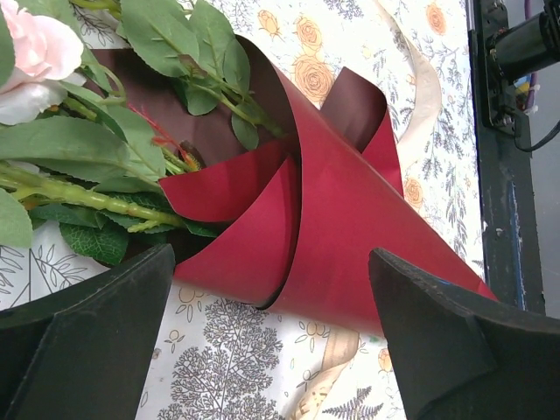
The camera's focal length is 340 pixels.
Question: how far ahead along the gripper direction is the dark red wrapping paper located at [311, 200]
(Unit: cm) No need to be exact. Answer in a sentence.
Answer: To be level with the dark red wrapping paper located at [311, 200], the gripper must still advance 4 centimetres.

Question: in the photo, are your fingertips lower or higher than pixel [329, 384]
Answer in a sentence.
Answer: The fingertips are higher in the photo.

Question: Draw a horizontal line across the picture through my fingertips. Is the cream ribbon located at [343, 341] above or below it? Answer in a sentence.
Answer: In the picture, the cream ribbon located at [343, 341] is below the fingertips.

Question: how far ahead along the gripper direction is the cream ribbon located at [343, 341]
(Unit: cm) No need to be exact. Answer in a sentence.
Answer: To be level with the cream ribbon located at [343, 341], the gripper must still advance 1 centimetre.

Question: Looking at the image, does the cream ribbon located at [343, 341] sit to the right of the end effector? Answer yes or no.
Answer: yes

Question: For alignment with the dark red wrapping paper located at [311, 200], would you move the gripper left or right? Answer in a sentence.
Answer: Measured against the claw, the dark red wrapping paper located at [311, 200] lies right.

